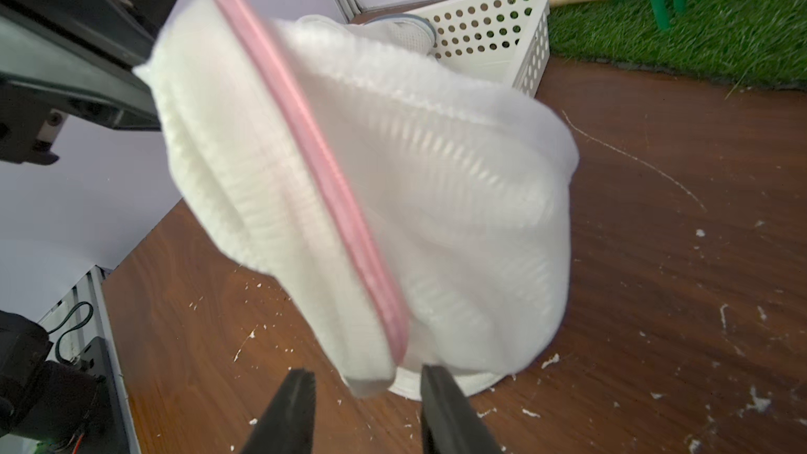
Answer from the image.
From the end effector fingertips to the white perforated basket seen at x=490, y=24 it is 0.41 meters.
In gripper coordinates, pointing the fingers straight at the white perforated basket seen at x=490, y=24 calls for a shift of 0.15 meters right and 0.06 meters up.
